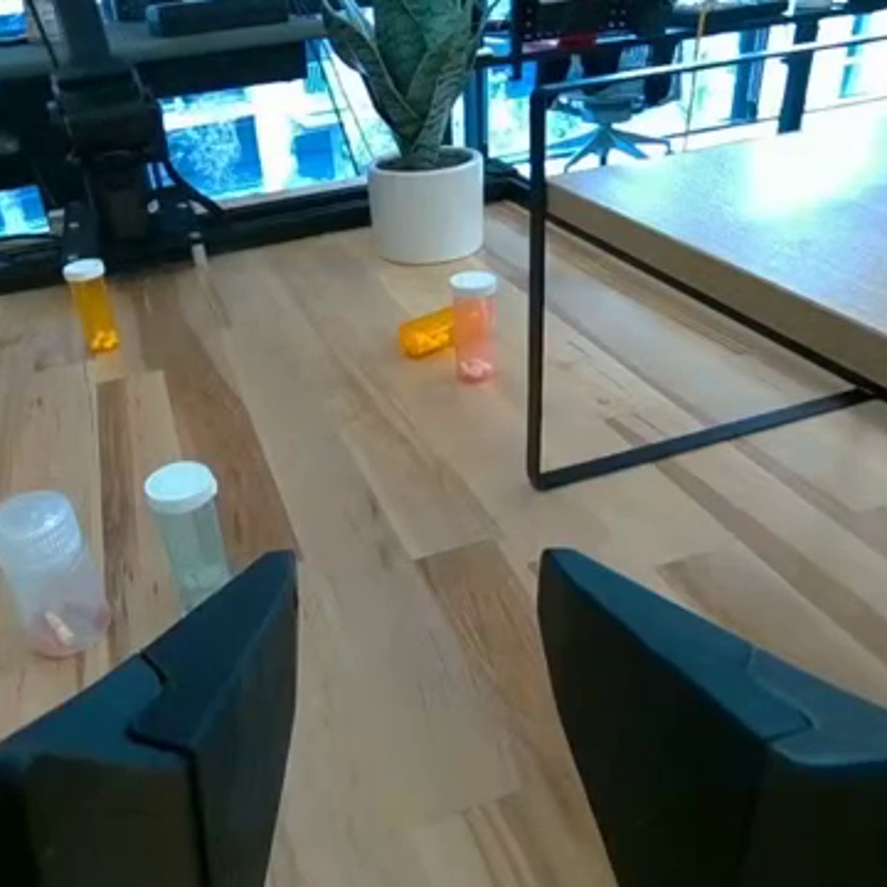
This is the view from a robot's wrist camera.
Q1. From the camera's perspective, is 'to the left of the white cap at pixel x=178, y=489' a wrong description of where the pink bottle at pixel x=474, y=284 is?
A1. yes

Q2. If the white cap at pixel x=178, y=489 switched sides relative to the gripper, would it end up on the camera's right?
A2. yes

